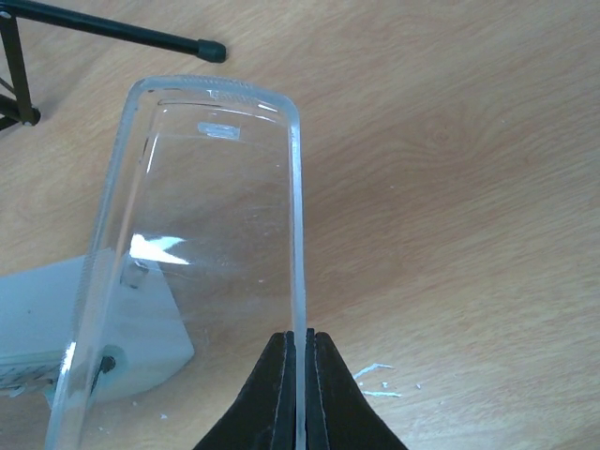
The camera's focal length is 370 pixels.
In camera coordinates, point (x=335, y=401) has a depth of 6 centimetres.
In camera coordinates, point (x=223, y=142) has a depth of 33 centimetres.
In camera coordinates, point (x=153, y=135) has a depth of 36 centimetres.
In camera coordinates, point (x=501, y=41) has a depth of 26 centimetres.
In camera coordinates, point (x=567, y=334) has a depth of 23 centimetres.
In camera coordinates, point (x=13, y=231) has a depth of 39 centimetres.
